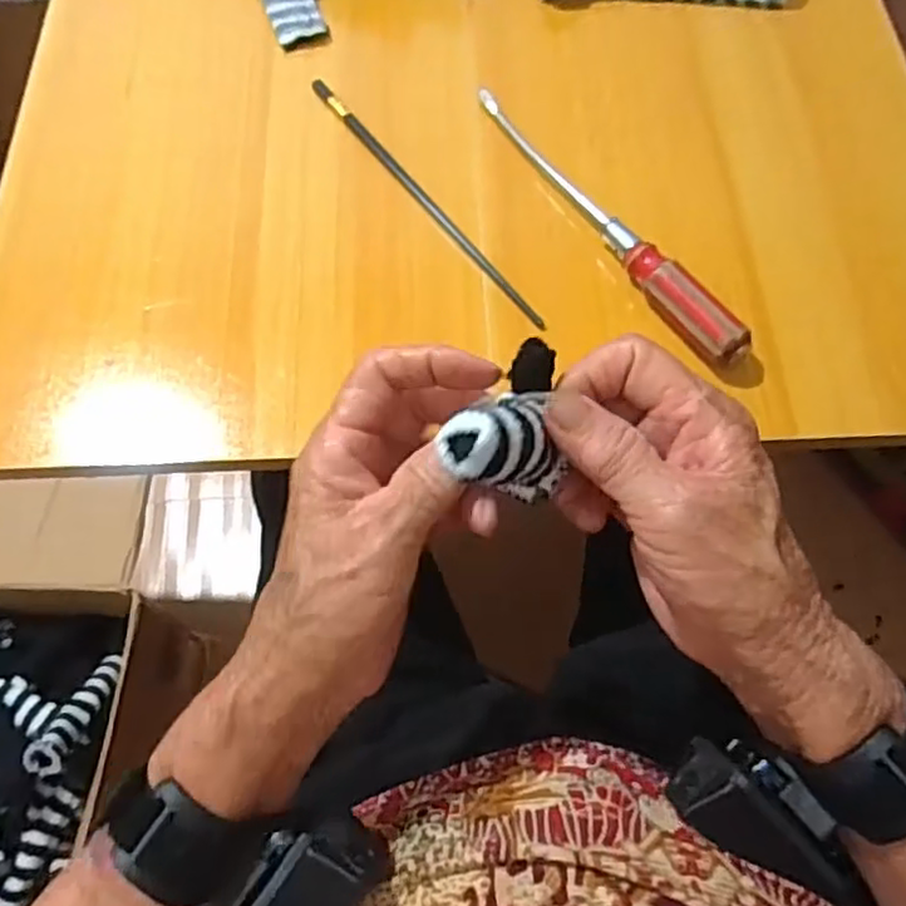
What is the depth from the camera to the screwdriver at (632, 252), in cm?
45.2
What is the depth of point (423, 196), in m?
0.471
